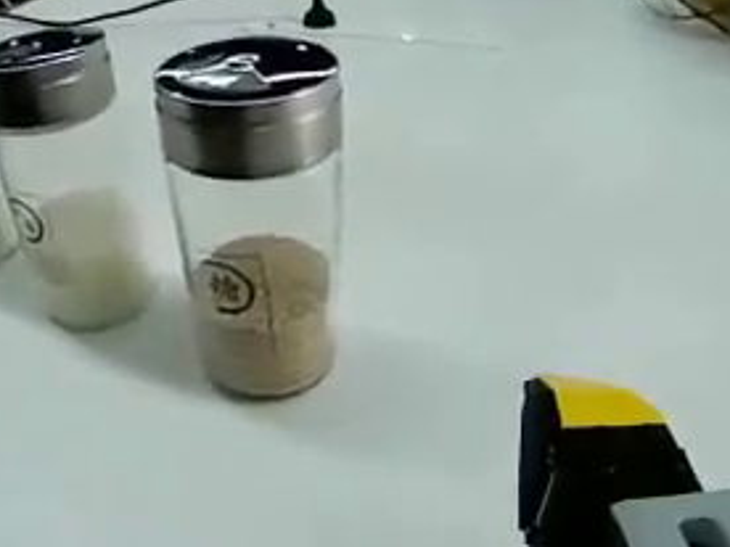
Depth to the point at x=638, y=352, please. 0.227m
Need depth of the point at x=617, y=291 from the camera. 0.256m
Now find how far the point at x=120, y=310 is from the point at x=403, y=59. 0.366m
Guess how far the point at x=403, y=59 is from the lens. 0.485m
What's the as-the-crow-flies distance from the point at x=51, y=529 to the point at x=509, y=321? 0.196m
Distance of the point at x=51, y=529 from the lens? 0.152m
